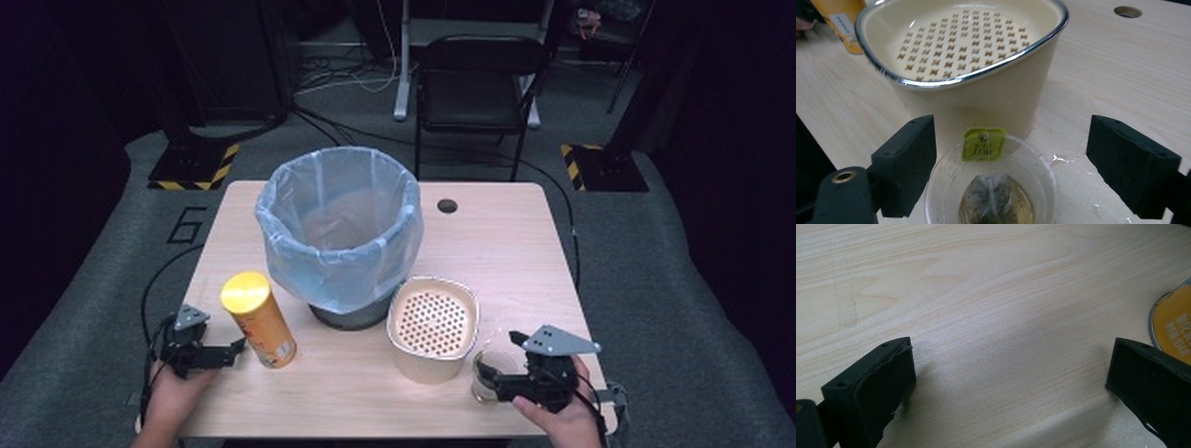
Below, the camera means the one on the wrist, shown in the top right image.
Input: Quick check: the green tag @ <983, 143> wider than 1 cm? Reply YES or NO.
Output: YES
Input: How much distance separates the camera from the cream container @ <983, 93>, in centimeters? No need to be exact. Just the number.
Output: 13
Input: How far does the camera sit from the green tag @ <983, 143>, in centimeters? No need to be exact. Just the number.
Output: 13
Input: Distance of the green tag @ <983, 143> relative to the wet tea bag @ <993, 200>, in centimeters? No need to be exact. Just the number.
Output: 5
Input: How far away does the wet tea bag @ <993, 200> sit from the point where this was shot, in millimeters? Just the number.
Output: 146
